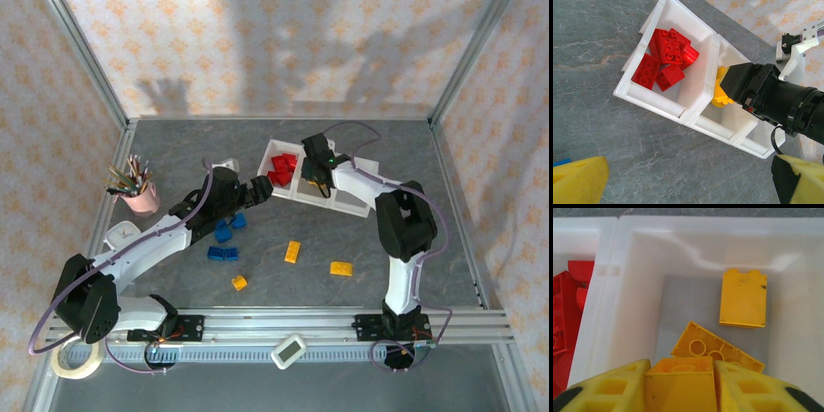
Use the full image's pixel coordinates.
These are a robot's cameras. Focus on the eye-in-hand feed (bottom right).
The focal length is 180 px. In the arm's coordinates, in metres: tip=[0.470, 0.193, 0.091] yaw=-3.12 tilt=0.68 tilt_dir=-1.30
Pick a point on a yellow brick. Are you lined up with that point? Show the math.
Yellow brick: at (681, 380)
Spot straight below the gripper: (683, 368)
Error right in the image ≈ 0.004 m
Error up in the image ≈ -0.001 m
Image right, in the arm's axes = (cos(yaw), sin(yaw)) = (cos(-3.12), sin(-3.12)) = (-1.000, -0.022)
Image up, in the arm's axes = (-sin(yaw), cos(yaw)) = (0.022, -1.000)
Move = error right × image right + error up × image up = 0.004 × (-1.000, -0.022) + (-0.001) × (0.022, -1.000) = (-0.004, 0.001) m
New position = tip + move = (0.470, 0.193) + (-0.004, 0.001) = (0.466, 0.194) m
Length of the move = √((-0.004)² + 0.001²) = 0.004 m
Lined up (within 0.02 m)? 0.004 < 0.02, so yes
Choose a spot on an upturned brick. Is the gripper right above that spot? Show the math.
Upturned brick: at (714, 351)
Spot straight below the gripper: (683, 368)
Error right in the image ≈ 0.016 m
Error up in the image ≈ 0.007 m
Image right, in the arm's axes = (cos(yaw), sin(yaw)) = (cos(-3.12), sin(-3.12)) = (-1.000, -0.022)
Image up, in the arm's axes = (-sin(yaw), cos(yaw)) = (0.022, -1.000)
Move = error right × image right + error up × image up = 0.016 × (-1.000, -0.022) + 0.007 × (0.022, -1.000) = (-0.016, -0.007) m
New position = tip + move = (0.470, 0.193) + (-0.016, -0.007) = (0.454, 0.186) m
Length of the move = √((-0.016)² + (-0.007)²) = 0.017 m
Lined up (within 0.02 m)? 0.017 < 0.02, so yes
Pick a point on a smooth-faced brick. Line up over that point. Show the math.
Smooth-faced brick: at (743, 299)
Spot straight below the gripper: (683, 368)
Error right in the image ≈ 0.039 m
Error up in the image ≈ 0.044 m
Image right, in the arm's axes = (cos(yaw), sin(yaw)) = (cos(-3.12), sin(-3.12)) = (-1.000, -0.022)
Image up, in the arm's axes = (-sin(yaw), cos(yaw)) = (0.022, -1.000)
Move = error right × image right + error up × image up = 0.039 × (-1.000, -0.022) + 0.044 × (0.022, -1.000) = (-0.038, -0.045) m
New position = tip + move = (0.470, 0.193) + (-0.038, -0.045) = (0.432, 0.148) m
Length of the move = √((-0.038)² + (-0.045)²) = 0.059 m
Lined up before moving (within 0.02 m)? 0.059 ≥ 0.02, so no
